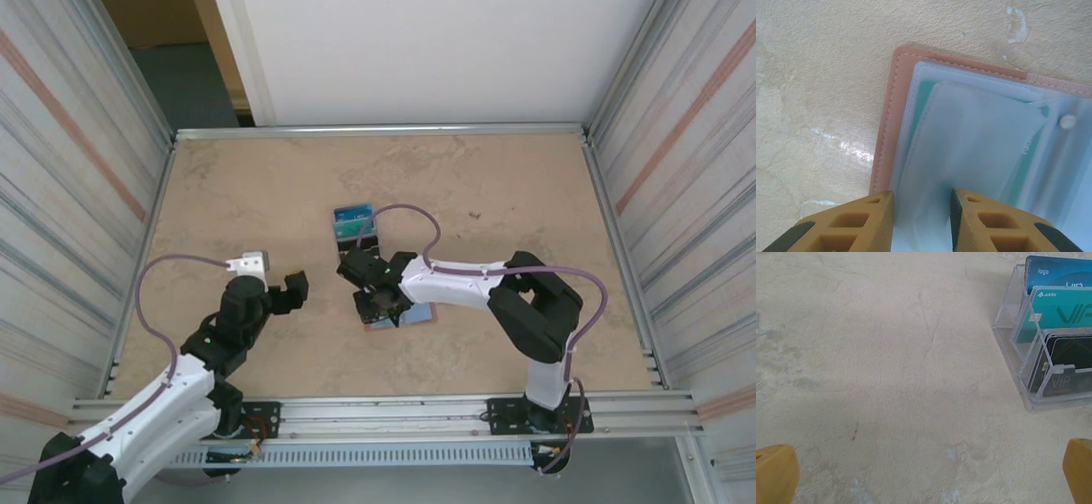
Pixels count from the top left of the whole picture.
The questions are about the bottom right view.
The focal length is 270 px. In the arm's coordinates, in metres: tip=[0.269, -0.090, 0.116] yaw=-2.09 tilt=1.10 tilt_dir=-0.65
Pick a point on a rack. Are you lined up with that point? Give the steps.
Rack: at (1015, 329)
Going straight down, the gripper lands at: (889, 498)
Error right in the picture ~ 0.100 m
Error up in the picture ~ 0.139 m
Picture right, in the arm's axes = (cos(yaw), sin(yaw)) = (cos(-2.09), sin(-2.09)) = (-0.496, -0.868)
Picture up, in the arm's axes = (-sin(yaw), cos(yaw)) = (0.868, -0.496)
Move = error right * picture right + error up * picture up = 0.100 * (-0.496, -0.868) + 0.139 * (0.868, -0.496) = (0.071, -0.156) m
Target = tip + move = (0.269, -0.090) + (0.071, -0.156) = (0.340, -0.246) m
Distance to move = sqrt(0.071**2 + (-0.156)**2) = 0.171 m
Lined up (within 0.02 m)? 0.171 >= 0.02, so no
